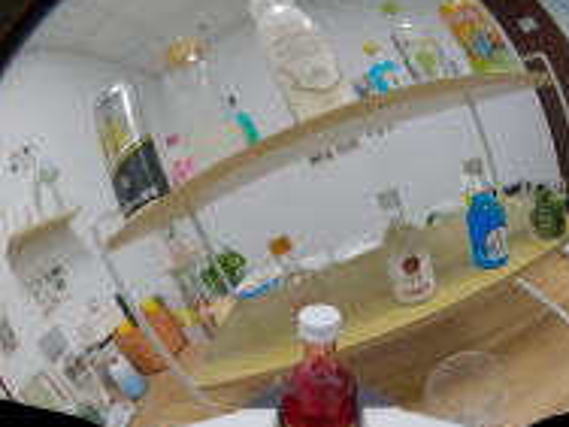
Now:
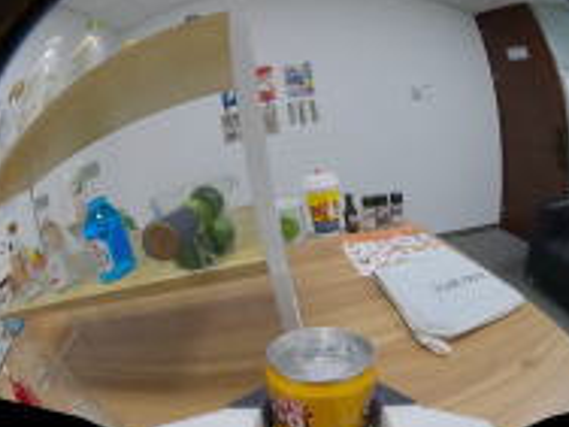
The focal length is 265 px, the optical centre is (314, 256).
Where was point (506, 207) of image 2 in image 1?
[566, 172]
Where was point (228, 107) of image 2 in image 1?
hidden
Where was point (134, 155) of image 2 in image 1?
hidden
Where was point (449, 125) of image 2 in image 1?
[501, 108]
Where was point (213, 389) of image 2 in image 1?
[514, 350]
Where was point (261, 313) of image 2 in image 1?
[498, 291]
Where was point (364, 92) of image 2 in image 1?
hidden
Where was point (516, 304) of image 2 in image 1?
out of view
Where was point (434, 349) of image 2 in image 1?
out of view
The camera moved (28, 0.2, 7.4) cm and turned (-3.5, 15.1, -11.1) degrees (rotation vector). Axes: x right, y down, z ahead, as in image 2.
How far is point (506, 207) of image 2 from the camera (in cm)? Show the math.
In image 1: (566, 172)
Lens distortion: too large to triangulate
Estimated depth ~ 223.6 cm
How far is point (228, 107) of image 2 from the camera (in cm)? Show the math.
In image 1: hidden, so can't triangulate
Estimated depth ~ 162.7 cm
